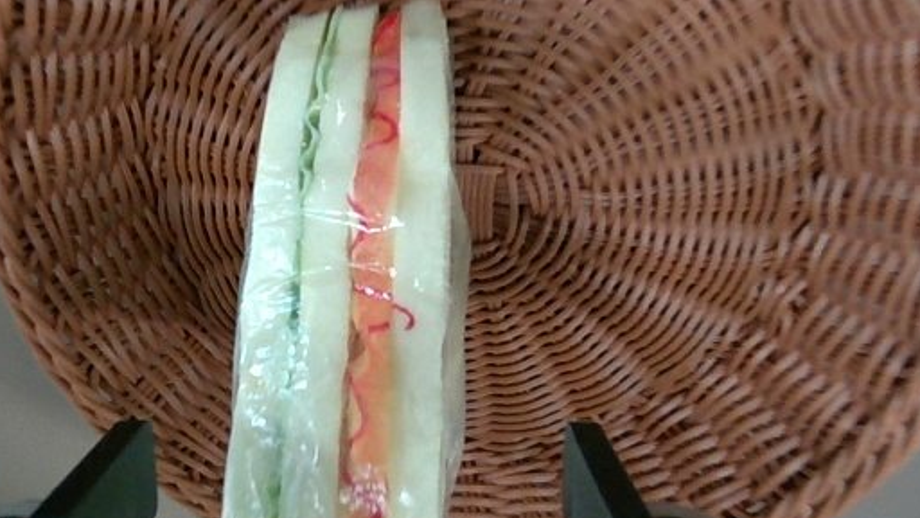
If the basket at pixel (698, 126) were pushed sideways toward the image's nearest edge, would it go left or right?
right
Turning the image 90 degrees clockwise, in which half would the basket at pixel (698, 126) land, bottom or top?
bottom
